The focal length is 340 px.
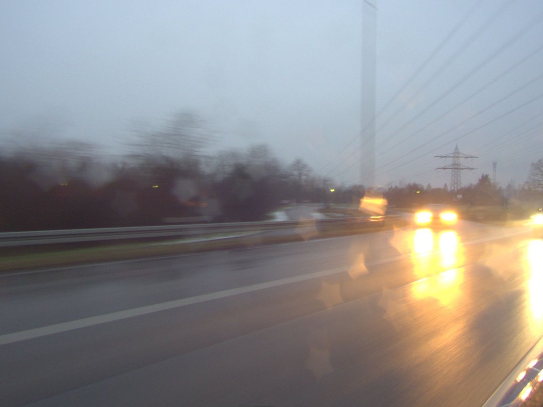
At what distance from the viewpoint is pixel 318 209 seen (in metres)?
48.2

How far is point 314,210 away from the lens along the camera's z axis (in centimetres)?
4662

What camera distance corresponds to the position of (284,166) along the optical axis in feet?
219

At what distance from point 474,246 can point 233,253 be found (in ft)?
26.5

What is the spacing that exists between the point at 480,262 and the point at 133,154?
24.7 meters

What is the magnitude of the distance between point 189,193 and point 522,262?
20.0m

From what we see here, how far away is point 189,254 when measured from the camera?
30.8 ft

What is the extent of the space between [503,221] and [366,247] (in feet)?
58.9

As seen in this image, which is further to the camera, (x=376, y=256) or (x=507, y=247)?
(x=507, y=247)

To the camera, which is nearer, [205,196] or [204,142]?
[205,196]

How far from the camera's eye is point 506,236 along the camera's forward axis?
14.3 meters

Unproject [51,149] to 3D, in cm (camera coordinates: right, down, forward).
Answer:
(-1234, -291, 1867)

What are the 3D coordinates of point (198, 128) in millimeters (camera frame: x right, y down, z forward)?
(-5965, -5837, 27210)

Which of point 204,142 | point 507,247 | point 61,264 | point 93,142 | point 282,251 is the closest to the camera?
point 61,264

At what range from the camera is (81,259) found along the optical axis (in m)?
8.03

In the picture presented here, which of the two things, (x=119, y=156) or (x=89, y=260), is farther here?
(x=119, y=156)

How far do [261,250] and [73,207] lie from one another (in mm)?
11208

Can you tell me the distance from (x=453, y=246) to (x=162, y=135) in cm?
2345

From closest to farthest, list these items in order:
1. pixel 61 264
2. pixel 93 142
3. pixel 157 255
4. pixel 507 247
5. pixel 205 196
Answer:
1. pixel 61 264
2. pixel 157 255
3. pixel 507 247
4. pixel 93 142
5. pixel 205 196

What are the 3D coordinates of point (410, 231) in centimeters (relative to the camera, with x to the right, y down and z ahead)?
(716, 137, 1750)

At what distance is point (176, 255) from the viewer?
9.17 metres

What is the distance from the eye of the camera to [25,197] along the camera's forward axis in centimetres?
1499

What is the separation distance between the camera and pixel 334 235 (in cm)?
1488
